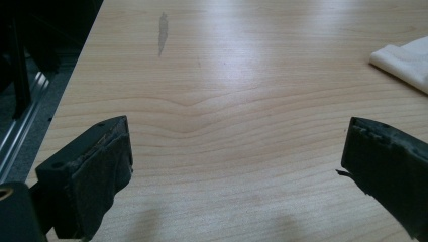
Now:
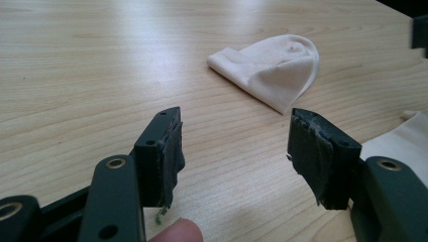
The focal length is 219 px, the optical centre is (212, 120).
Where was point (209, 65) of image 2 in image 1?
[371, 61]
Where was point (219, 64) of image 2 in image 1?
[386, 60]
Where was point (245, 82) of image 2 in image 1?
[420, 79]
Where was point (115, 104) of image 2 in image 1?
[299, 90]
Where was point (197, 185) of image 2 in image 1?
hidden
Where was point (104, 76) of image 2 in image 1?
[281, 66]
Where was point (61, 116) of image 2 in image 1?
[263, 95]
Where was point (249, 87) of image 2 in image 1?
[425, 84]
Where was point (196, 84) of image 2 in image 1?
[362, 78]
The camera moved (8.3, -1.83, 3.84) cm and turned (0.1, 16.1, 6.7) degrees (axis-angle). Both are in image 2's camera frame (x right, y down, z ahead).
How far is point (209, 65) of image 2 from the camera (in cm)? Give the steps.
Same point in image 1: (371, 61)
Lens distortion: small
Corrected for the turn = (371, 61) rotated by (-0.1, -16.1, -6.7) degrees = (285, 57)
Disparity in x = 285 - 209 = 76 px
Pixels from centre = 285 - 212 = 73 px
Depth = (focal length * move right - pixels from centre * move ahead) / disparity = (219 * 8.3 - 73 * 3.84) / 76 = (1817.7 - 280.32) / 76 = 1537.38 / 76 = 20.2 cm
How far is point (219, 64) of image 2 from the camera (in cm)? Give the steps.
Same point in image 1: (386, 60)
Lens distortion: small
Corrected for the turn = (386, 60) rotated by (-0.1, -16.1, -6.7) degrees = (296, 56)
Disparity in x = 296 - 219 = 77 px
Pixels from centre = 296 - 212 = 84 px
Depth = (focal length * move right - pixels from centre * move ahead) / disparity = (219 * 8.3 - 84 * 3.84) / 77 = (1817.7 - 322.56) / 77 = 1495.14 / 77 = 19.4 cm
